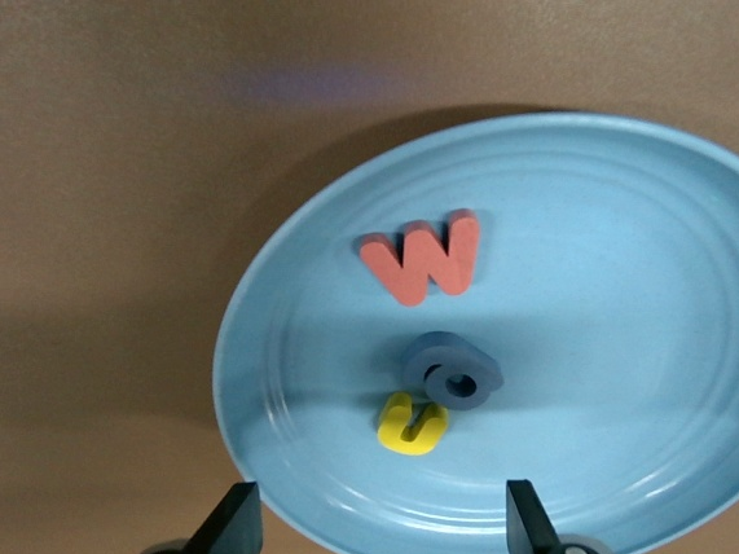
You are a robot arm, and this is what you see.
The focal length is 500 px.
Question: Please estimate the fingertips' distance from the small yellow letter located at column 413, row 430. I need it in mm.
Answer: 33 millimetres.

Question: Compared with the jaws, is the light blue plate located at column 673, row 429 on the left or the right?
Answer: Right.

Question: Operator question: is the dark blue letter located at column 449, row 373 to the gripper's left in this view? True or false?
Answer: False.

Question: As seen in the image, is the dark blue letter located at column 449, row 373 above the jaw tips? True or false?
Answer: True.

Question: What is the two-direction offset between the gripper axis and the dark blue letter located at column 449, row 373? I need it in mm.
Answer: Right 22 millimetres / up 38 millimetres.

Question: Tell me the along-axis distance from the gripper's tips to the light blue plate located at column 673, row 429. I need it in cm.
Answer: 3.1 centimetres.

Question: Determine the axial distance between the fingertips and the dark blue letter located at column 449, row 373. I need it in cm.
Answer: 1.2 centimetres.

